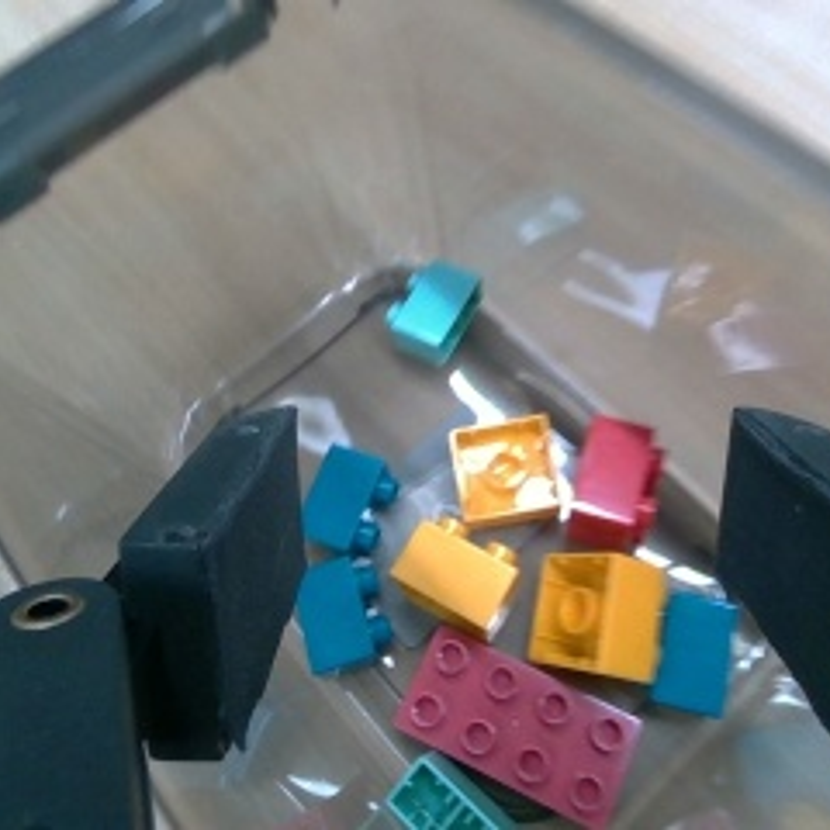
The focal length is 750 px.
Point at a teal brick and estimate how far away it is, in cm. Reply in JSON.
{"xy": [437, 312], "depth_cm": 26.1}
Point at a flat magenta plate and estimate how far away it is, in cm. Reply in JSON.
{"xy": [517, 724], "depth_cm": 21.0}
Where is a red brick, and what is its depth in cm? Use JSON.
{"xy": [617, 482], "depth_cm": 21.7}
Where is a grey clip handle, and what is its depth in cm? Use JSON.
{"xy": [84, 95], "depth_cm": 18.9}
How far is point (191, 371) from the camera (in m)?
0.283
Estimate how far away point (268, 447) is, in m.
0.088
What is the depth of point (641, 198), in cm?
18.3
